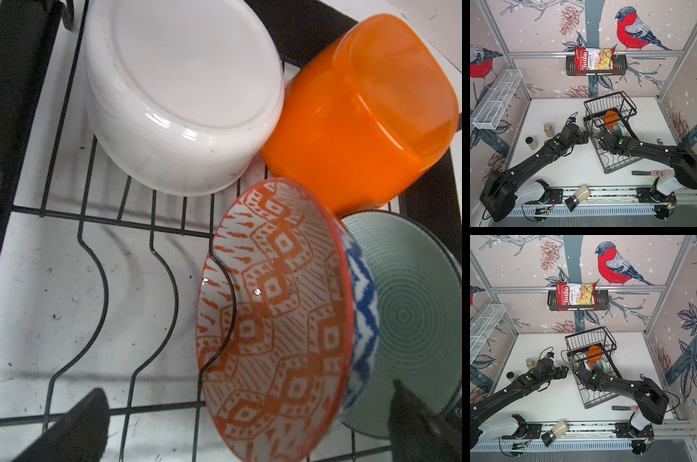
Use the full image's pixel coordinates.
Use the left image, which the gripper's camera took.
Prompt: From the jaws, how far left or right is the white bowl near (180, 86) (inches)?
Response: Left: 1.3 inches

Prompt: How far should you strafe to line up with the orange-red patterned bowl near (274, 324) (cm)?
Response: Right: 1.4 centimeters

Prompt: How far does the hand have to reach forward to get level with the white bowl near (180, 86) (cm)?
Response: 9.2 centimeters

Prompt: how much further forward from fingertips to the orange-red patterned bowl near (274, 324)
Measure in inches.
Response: 2.3 inches

